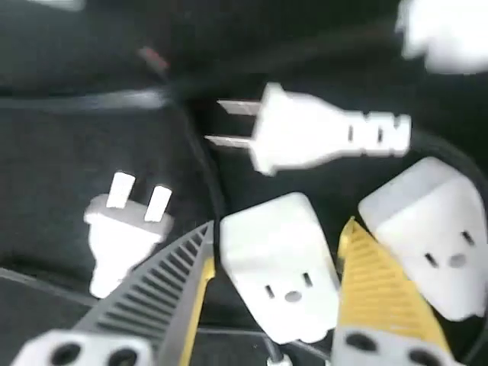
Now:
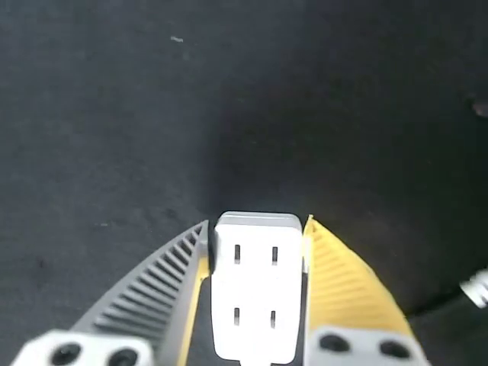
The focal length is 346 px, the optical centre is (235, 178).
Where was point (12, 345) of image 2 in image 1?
out of view
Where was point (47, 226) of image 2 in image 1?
out of view
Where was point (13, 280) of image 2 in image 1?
out of view
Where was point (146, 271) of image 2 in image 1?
on the gripper
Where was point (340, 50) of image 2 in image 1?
out of view
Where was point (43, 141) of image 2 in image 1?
out of view
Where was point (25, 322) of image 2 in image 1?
out of view
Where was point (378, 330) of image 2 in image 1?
on the gripper
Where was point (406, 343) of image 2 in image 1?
on the gripper
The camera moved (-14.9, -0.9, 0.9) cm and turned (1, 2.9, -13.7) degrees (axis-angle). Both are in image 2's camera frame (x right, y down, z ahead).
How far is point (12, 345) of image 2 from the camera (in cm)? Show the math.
Match in image 1: out of view, so can't triangulate
Estimated depth ~ 14.5 cm
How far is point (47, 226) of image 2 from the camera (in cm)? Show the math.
Match in image 1: out of view, so can't triangulate
Estimated depth ~ 12.4 cm
